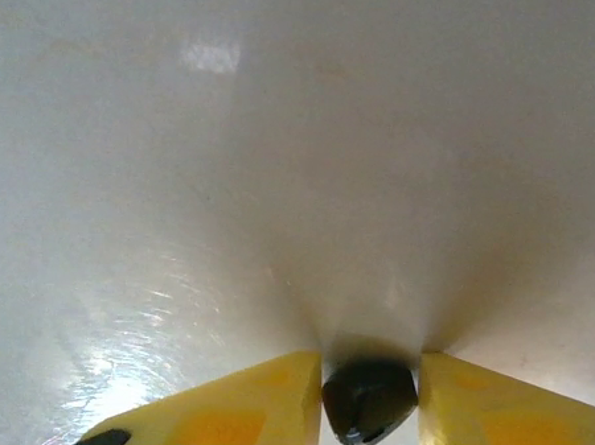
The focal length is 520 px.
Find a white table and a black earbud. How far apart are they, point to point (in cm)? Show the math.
White table: at (366, 71), depth ~ 5.1 cm
Black earbud: at (369, 406), depth ~ 8.9 cm
Offset across the image ~ 4.9 cm
Depth offset = 8.9 - 5.1 = 3.8 cm
Straight-line distance = sqrt(offset across the image**2 + depth offset**2) = sqrt(4.9**2 + 3.8**2) = 6.2 cm
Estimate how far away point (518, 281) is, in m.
0.071
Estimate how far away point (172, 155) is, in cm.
6.3
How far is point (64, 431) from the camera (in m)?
0.148
